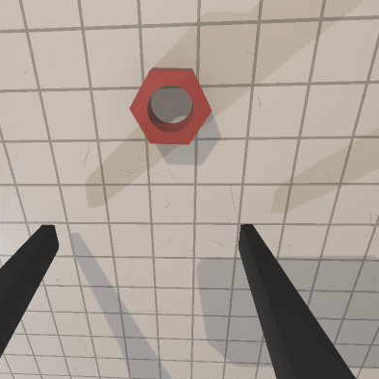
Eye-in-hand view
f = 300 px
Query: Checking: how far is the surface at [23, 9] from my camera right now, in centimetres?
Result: 7.6 cm.
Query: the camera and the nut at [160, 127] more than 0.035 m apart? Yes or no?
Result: Yes.
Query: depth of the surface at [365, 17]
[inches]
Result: 3.2 in.
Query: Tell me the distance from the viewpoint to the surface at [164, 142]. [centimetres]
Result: 8.3 cm.
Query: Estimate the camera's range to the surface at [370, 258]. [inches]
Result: 4.6 in.
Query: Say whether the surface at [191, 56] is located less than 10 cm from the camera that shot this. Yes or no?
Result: Yes.
